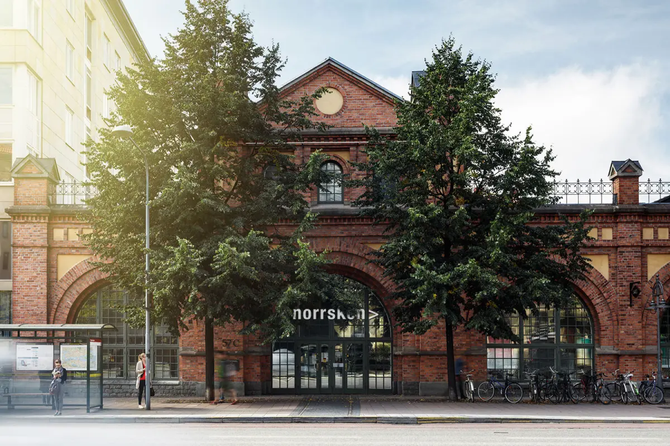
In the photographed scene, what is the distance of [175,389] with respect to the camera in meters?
23.1

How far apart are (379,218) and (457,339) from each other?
5.49 metres

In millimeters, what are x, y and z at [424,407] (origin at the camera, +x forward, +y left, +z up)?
(19797, -2709, -5596)

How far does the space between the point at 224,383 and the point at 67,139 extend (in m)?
17.7

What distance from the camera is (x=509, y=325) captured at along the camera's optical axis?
2380 centimetres

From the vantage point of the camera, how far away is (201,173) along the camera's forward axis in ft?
66.0

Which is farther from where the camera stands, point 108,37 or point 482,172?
point 108,37

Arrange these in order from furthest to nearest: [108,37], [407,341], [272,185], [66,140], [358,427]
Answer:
1. [108,37]
2. [66,140]
3. [407,341]
4. [272,185]
5. [358,427]

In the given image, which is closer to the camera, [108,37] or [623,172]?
[623,172]

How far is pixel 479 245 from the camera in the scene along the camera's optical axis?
20.3m

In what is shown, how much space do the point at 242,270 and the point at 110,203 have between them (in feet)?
17.5

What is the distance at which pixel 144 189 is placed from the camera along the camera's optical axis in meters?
19.8

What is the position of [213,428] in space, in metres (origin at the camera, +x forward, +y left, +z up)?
(15.80, 2.93, -4.98)

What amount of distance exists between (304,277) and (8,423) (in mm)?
8541

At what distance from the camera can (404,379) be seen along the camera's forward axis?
23344 millimetres

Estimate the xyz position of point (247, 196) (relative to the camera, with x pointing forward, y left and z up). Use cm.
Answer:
(2098, 280, 85)

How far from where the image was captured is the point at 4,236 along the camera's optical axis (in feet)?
78.3

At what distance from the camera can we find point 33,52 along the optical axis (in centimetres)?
2859

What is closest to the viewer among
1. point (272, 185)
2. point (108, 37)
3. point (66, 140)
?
point (272, 185)

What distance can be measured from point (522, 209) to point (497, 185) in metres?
1.18

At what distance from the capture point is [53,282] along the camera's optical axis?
23281mm

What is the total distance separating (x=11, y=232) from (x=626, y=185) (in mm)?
22295

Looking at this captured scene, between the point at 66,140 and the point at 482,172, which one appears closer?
the point at 482,172
